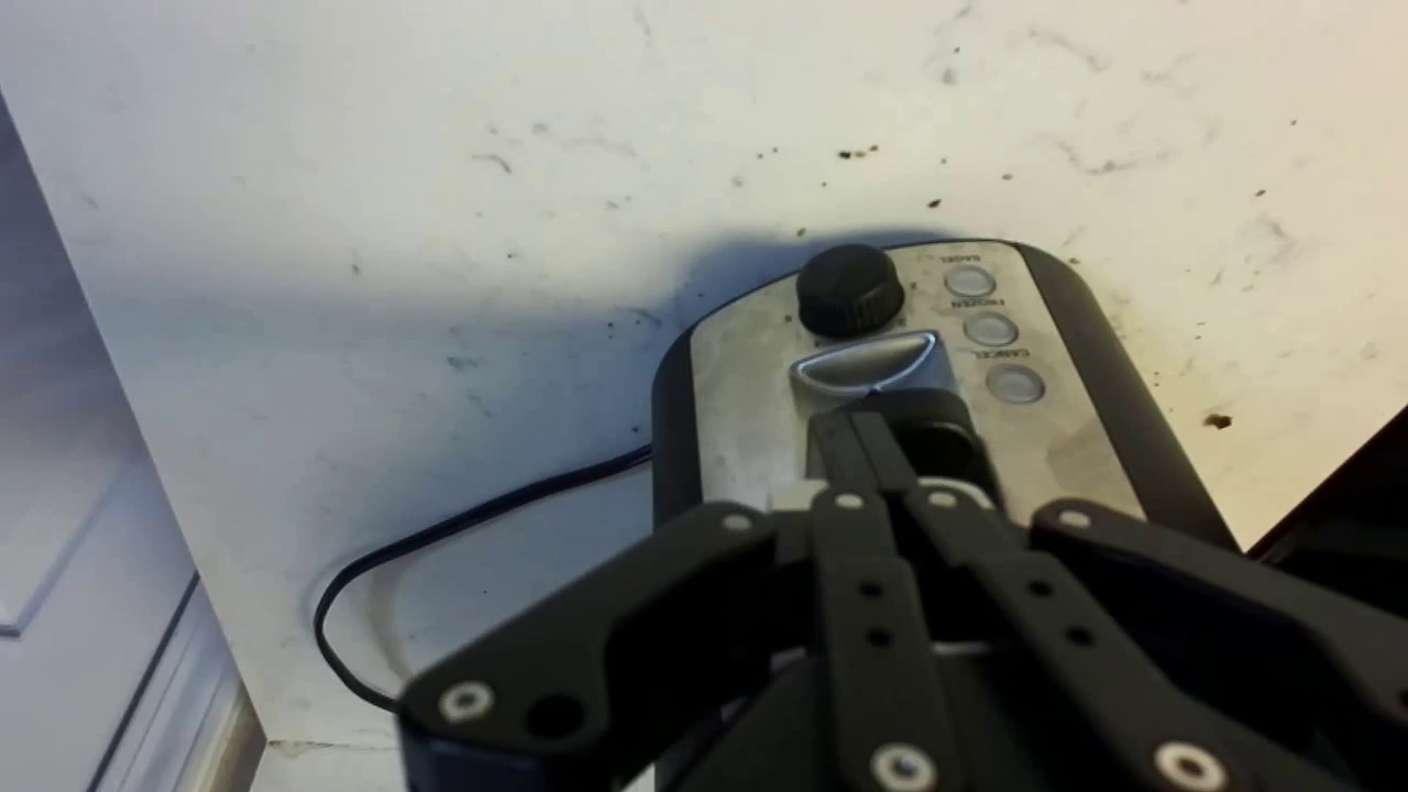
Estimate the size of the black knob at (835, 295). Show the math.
Real size ≈ 2.7 cm
Opposite edges: (799, 308), (898, 275)
Apparent size = √((898 - 799)² + (308 - 275)²) = 104 px
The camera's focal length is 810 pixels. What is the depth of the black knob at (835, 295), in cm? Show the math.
Distance = focal length × real size / apparent size = 810 × 2.7 / 104 = 21.0 cm
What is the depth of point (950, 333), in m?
0.209
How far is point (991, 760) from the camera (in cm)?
8.1
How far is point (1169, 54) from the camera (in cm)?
21.8
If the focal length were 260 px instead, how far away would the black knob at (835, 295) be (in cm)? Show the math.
Distance = focal length × real size / apparent size = 260 × 2.7 / 104 = 6.8 cm
